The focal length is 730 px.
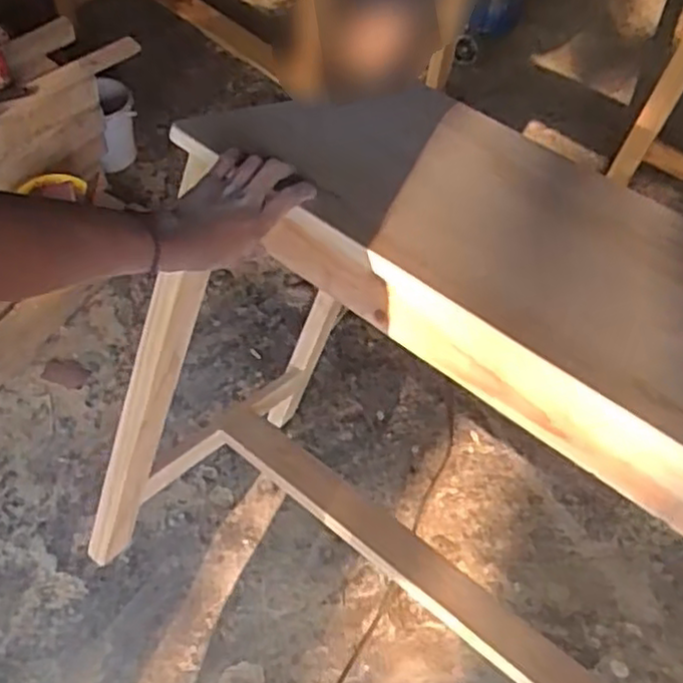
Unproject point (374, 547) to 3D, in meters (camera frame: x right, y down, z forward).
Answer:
(0.049, 0.322, 1.181)

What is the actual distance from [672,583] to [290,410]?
800 millimetres

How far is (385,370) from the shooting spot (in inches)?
65.54

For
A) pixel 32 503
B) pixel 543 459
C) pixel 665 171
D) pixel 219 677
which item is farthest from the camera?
pixel 665 171

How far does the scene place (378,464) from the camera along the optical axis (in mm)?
1569

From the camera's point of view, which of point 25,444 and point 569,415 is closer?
point 569,415

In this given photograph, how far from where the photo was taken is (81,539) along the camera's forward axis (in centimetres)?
141.7

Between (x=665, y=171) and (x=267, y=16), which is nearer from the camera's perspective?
(x=665, y=171)

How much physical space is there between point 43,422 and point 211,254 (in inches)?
41.88

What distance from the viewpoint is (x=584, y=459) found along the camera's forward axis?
660mm

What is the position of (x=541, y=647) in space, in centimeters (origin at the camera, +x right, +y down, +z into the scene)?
(29.9, 46.1, 117.0)

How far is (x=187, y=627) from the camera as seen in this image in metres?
1.34

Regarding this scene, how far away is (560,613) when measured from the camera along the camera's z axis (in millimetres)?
1418

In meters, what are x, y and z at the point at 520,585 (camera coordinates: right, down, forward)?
(0.331, 0.456, 1.441)

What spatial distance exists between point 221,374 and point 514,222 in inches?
36.57

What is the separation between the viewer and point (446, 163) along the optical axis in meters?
0.93

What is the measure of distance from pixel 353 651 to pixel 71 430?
724 mm

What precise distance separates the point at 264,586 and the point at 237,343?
0.55m

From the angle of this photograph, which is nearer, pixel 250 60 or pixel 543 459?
pixel 543 459

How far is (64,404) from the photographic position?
1.56 metres

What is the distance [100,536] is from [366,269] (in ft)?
2.29

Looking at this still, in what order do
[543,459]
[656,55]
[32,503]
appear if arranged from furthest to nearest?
[656,55]
[543,459]
[32,503]

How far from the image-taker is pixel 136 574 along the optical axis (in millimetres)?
1394
